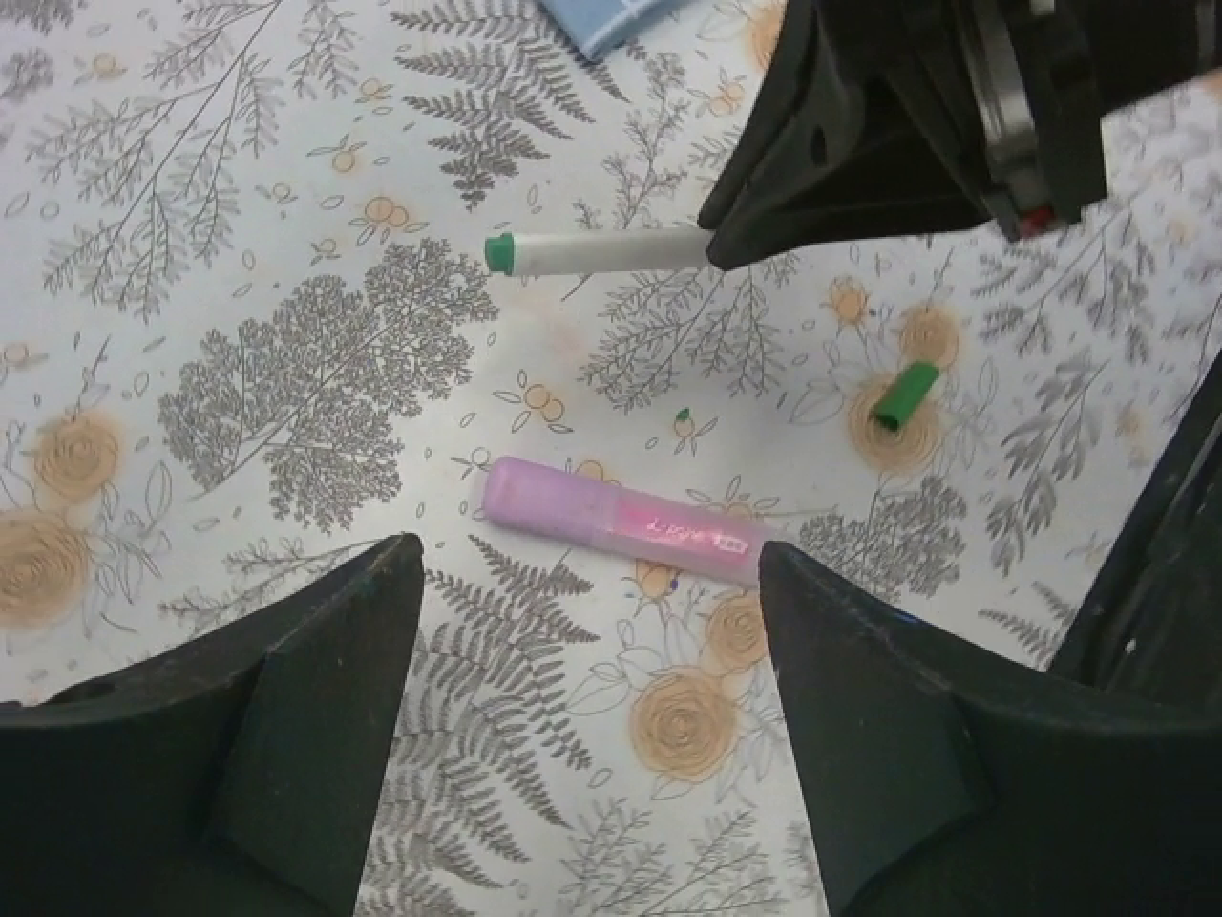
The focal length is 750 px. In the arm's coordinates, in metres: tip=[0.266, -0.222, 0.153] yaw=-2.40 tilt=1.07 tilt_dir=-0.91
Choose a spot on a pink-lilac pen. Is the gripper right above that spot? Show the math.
Pink-lilac pen: pixel (531, 497)
Going straight down, the gripper lands at: (538, 580)
Error right in the image ≈ -0.005 m
Error up in the image ≈ 0.027 m
Image right, in the arm's axes = (cos(yaw), sin(yaw)) = (cos(-2.40), sin(-2.40)) = (-0.737, -0.675)
Image up, in the arm's axes = (-sin(yaw), cos(yaw)) = (0.675, -0.737)
Move = error right · image right + error up · image up = -0.005 · (-0.737, -0.675) + 0.027 · (0.675, -0.737) = (0.022, -0.017) m
Target = tip + move = (0.266, -0.222) + (0.022, -0.017) = (0.288, -0.239) m
Distance to move = √(0.022² + (-0.017)²) = 0.028 m
Lined up (within 0.02 m)? 0.028 ≥ 0.02, so no
